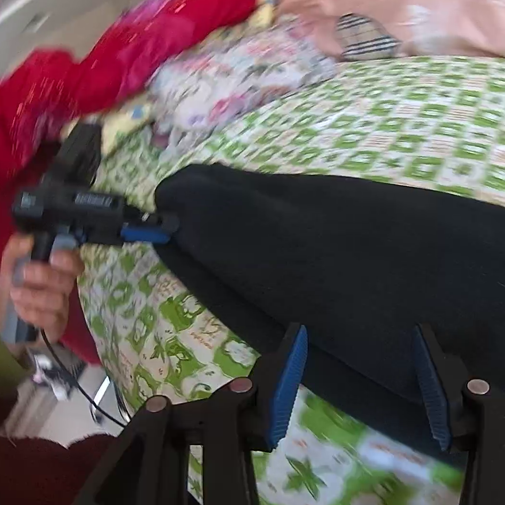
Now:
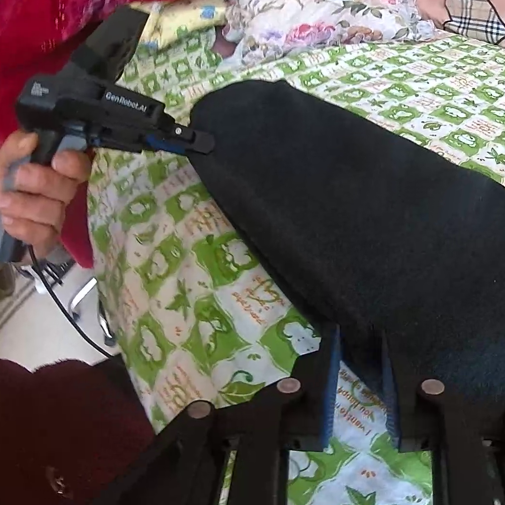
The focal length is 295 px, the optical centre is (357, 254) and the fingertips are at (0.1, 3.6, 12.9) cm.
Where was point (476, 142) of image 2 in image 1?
[371, 157]
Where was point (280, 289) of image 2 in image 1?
[222, 322]
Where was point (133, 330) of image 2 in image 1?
[131, 382]
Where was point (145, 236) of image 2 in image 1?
[128, 312]
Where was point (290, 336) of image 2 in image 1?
[230, 351]
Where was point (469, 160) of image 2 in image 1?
[363, 175]
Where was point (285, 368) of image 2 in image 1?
[234, 376]
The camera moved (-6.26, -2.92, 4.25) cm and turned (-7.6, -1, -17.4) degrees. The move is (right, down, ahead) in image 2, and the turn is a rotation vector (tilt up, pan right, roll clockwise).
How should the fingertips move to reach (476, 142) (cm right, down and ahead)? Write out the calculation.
Match in image 1: (371, 157)
Lens distortion: too large to triangulate
Estimated depth: about 27.2 cm
Right of the camera: about 12.3 cm
Down from the camera: about -11.5 cm
Offset = (right, down, depth) - fingertips = (12.3, -11.5, 27.2) - (0.1, 3.6, 12.9) = (12.2, -15.1, 14.3) cm
If I closed now, would that point be between the fingertips? no
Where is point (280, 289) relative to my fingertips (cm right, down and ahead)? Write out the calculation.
Match in image 1: (222, 322)
Lens distortion: too large to triangulate
Estimated depth: about 16.5 cm
Right of the camera: about -4.5 cm
Down from the camera: about 2.1 cm
Offset = (right, down, depth) - fingertips = (-4.5, 2.1, 16.5) - (0.1, 3.6, 12.9) = (-4.6, -1.5, 3.6) cm
If I closed now, would that point be between the fingertips? no
